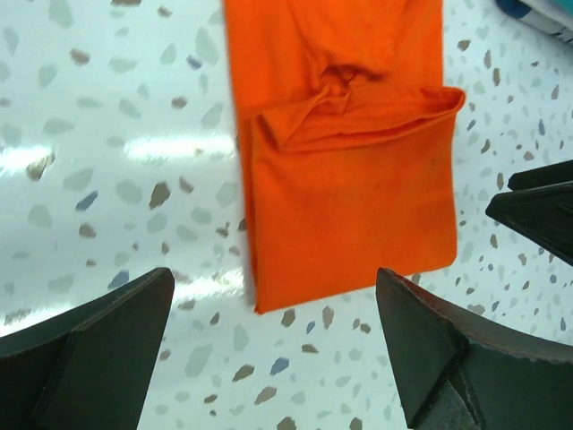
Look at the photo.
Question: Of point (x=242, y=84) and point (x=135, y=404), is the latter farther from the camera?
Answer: Nope.

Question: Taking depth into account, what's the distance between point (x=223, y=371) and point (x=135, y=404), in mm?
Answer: I'd say 179 mm.

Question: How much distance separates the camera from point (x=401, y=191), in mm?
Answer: Roughly 328 mm.

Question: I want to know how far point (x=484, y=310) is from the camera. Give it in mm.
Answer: It's roughly 411 mm from the lens.

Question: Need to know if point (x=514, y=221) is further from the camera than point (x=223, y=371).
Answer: Nope.

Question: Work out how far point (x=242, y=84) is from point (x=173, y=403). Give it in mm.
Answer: The distance is about 248 mm.

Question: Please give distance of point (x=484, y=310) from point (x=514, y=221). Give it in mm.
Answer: It's about 256 mm.

